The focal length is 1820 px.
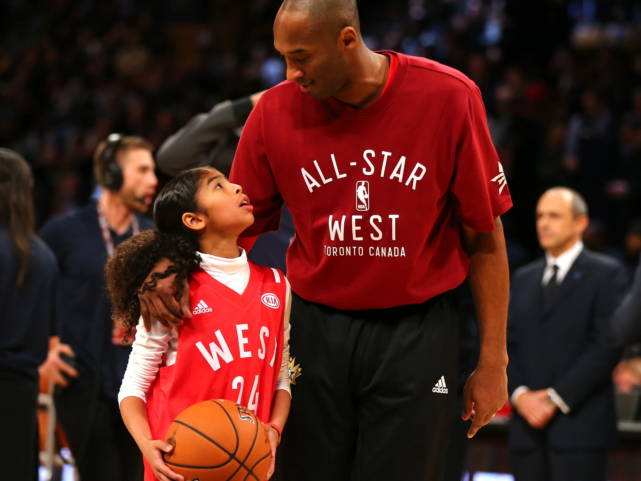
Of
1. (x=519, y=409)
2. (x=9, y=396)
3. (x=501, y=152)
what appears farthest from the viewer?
(x=501, y=152)

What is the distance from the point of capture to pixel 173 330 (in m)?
5.26

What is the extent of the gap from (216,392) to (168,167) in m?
4.66

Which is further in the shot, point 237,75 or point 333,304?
point 237,75

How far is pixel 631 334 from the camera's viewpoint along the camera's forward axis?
33.9ft

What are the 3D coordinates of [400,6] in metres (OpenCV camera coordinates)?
(1.26, -3.68, 28.70)

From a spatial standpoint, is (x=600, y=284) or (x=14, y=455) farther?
(x=600, y=284)

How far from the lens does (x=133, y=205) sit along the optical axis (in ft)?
34.4

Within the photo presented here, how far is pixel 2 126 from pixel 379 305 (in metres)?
22.5

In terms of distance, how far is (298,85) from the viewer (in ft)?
16.9

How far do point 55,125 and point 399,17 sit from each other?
5.58m

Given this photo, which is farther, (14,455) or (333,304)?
(14,455)

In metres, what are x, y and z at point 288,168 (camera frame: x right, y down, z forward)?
(-0.09, -0.20, 5.10)

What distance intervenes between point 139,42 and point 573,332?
63.0 feet

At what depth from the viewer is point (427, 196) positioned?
489cm

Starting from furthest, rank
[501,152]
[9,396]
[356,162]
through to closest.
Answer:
[501,152], [9,396], [356,162]

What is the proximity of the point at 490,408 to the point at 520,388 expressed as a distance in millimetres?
6160

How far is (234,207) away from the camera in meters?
5.29

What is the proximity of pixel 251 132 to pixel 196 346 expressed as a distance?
638 millimetres

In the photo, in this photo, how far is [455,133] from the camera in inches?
192

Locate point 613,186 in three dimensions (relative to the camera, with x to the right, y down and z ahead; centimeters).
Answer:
(303, -56, 1886)

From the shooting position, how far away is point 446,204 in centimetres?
515

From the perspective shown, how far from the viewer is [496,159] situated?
512cm
